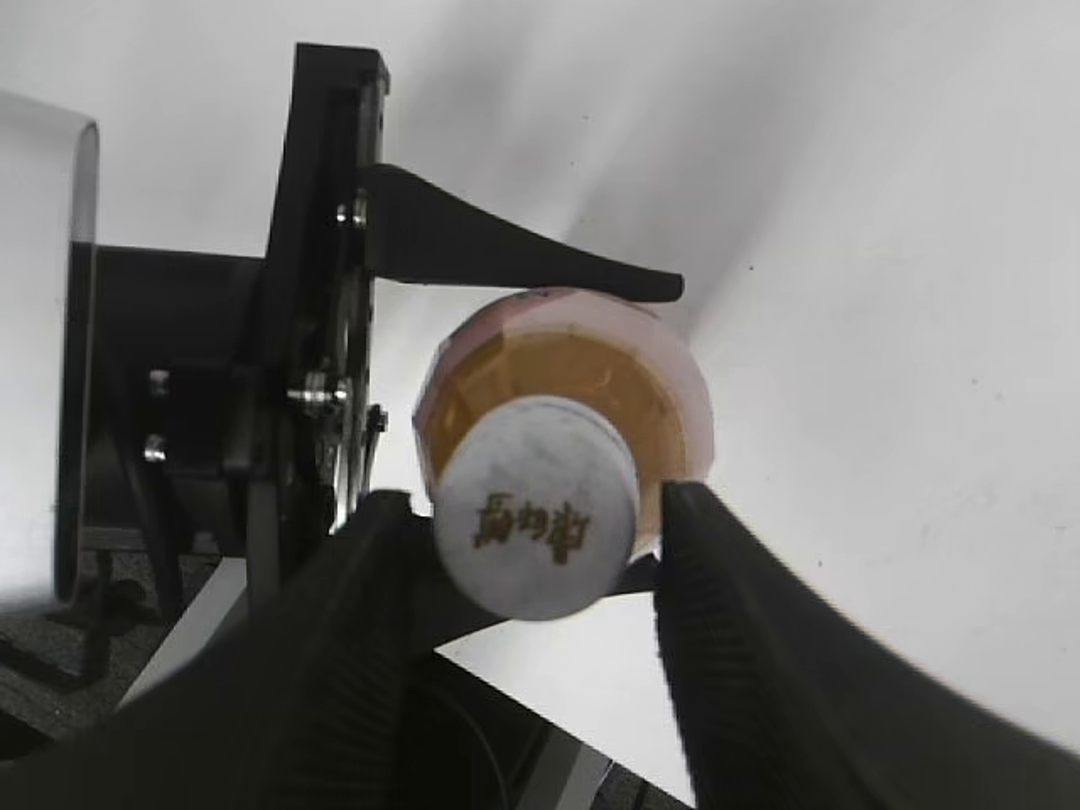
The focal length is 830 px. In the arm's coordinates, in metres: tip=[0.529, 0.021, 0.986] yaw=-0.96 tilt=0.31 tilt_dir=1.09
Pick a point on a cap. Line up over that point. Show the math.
Cap: at (537, 529)
Where the gripper would land: (535, 548)
Offset right in the image ~ 0.002 m
Offset up in the image ~ 0.007 m
Image right, in the arm's axes = (cos(yaw), sin(yaw)) = (cos(-0.96), sin(-0.96)) = (0.574, -0.819)
Image up, in the arm's axes = (-sin(yaw), cos(yaw)) = (0.819, 0.574)
Move = offset right * image right + offset up * image up = 0.002 * (0.574, -0.819) + 0.007 * (0.819, 0.574) = (0.007, 0.002) m
New position = tip + move = (0.529, 0.021) + (0.007, 0.002) = (0.536, 0.023) m
Distance to move = sqrt(0.007**2 + 0.002**2) = 0.007 m
Lined up to begin with (within 0.02 m)? 0.007 < 0.02, so yes
